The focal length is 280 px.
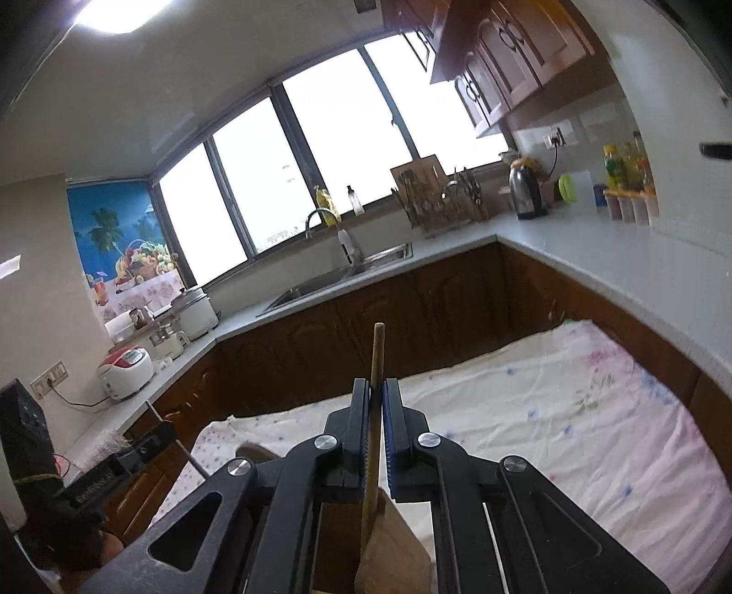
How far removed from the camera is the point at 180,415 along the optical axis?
0.902 metres

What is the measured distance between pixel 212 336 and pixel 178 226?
1033mm

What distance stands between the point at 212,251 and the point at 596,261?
2.063 meters

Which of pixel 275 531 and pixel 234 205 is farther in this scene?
pixel 234 205

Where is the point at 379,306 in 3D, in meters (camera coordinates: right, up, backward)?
(0.034, 0.024, -1.095)

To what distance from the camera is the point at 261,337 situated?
123.4 centimetres

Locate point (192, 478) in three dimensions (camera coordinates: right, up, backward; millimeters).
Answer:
(-324, -302, -367)

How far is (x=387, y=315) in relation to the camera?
1105mm

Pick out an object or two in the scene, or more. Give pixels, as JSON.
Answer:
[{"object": "wooden chopstick", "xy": [378, 347]}]

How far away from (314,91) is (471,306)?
5.086 feet

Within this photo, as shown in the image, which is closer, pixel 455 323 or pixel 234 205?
pixel 455 323

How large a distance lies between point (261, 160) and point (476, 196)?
1.281 m

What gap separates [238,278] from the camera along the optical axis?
1719 millimetres

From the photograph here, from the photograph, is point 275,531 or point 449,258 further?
point 449,258

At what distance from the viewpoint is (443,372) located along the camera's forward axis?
396 millimetres

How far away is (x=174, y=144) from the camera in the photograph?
1383 millimetres

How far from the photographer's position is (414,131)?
1370 millimetres

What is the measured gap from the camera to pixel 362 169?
4.829 feet
